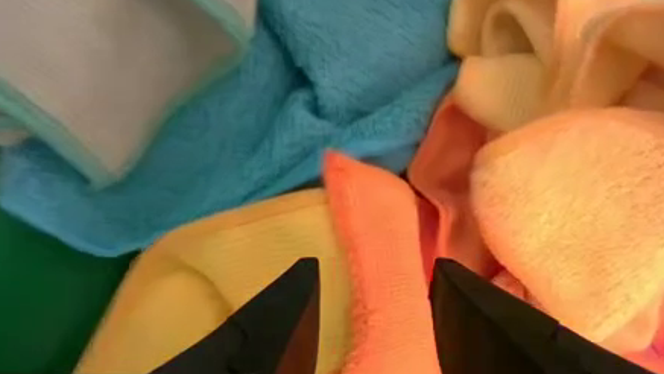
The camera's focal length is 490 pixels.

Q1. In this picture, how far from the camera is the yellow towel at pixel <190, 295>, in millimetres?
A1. approximately 158 mm

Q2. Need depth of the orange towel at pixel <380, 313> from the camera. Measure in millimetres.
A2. approximately 162 mm

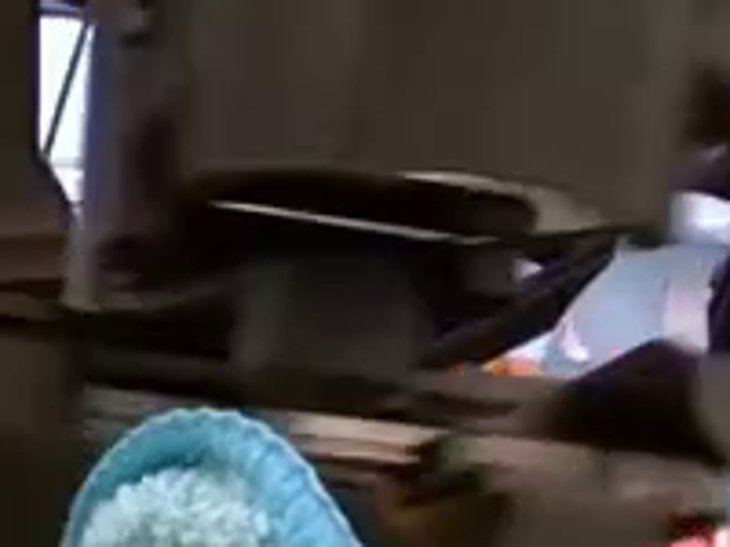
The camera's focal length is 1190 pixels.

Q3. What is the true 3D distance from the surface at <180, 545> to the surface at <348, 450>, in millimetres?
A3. approximately 76 mm

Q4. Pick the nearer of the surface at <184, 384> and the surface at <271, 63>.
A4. the surface at <271, 63>

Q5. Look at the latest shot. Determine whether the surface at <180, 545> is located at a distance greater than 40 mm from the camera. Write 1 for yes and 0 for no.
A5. 1

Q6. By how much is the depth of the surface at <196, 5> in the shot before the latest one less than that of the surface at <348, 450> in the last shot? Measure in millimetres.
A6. 25 mm

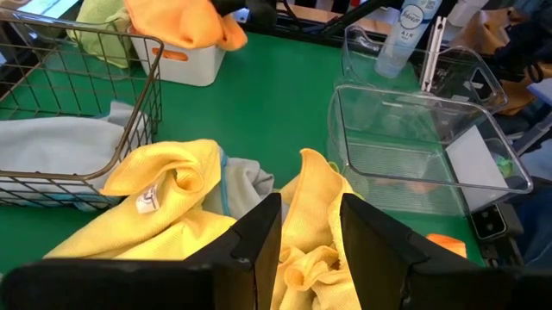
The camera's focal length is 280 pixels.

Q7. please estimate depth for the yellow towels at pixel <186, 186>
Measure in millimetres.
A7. approximately 272 mm

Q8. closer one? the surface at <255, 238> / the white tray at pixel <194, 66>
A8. the surface at <255, 238>

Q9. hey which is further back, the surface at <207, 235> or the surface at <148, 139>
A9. the surface at <148, 139>

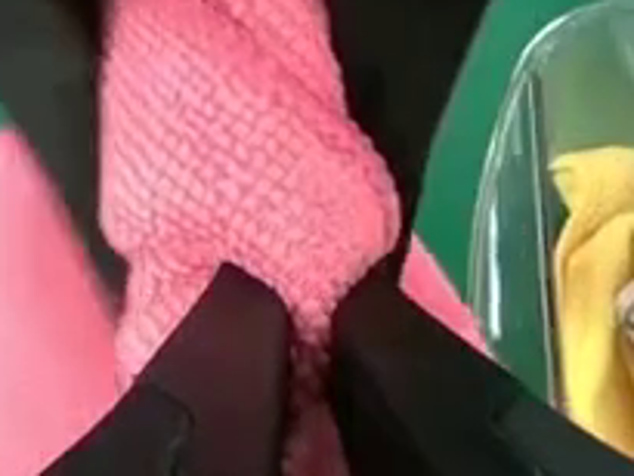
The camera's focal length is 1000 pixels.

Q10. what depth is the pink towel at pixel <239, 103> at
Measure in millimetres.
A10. approximately 99 mm

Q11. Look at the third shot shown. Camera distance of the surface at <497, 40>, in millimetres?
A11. approximately 686 mm

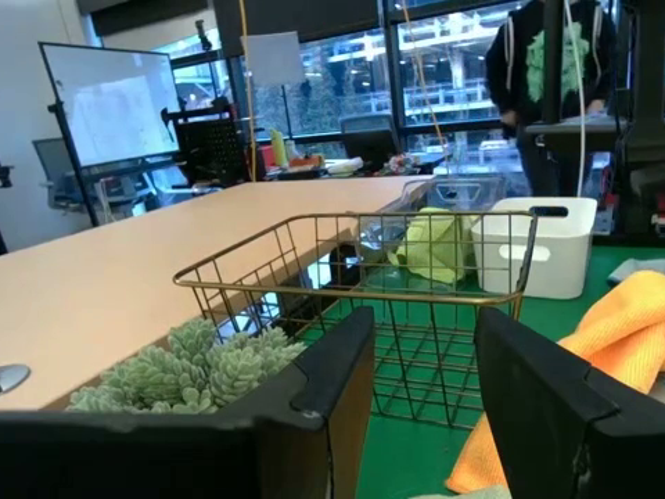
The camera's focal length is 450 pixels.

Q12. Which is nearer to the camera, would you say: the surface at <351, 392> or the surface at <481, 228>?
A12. the surface at <351, 392>

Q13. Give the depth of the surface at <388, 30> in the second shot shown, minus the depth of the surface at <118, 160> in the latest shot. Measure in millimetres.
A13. -3153 mm

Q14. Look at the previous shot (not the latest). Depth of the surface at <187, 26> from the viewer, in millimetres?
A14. approximately 102 mm

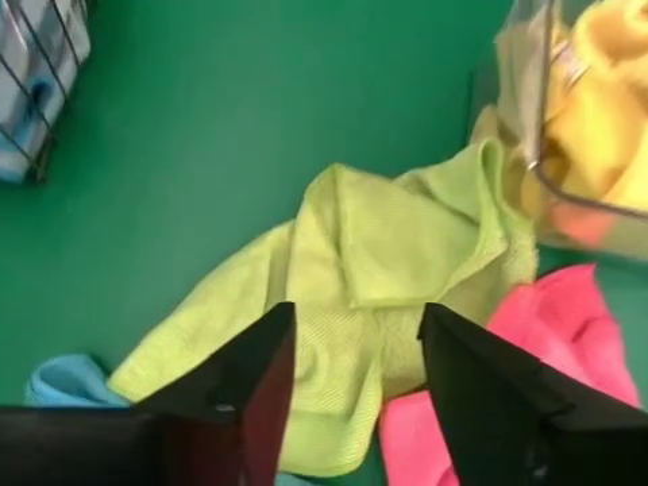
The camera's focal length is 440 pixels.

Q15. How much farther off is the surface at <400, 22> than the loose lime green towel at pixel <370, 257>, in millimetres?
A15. approximately 65 mm

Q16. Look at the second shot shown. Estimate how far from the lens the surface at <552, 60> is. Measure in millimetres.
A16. approximately 127 mm

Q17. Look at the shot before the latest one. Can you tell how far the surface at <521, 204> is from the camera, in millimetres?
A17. approximately 668 mm

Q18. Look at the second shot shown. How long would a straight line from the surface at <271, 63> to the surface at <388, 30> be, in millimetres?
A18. approximately 13 mm

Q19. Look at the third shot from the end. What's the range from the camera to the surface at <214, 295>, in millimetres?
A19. approximately 93 mm

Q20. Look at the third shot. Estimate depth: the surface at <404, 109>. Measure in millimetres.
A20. approximately 430 mm

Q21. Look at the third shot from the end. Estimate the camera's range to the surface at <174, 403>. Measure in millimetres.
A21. approximately 71 mm

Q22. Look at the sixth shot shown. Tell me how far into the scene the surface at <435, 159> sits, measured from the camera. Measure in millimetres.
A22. approximately 309 mm

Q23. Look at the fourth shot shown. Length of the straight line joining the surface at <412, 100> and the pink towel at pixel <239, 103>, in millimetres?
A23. approximately 22 mm

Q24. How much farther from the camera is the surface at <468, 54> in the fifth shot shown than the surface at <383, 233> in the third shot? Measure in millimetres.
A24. 3179 mm

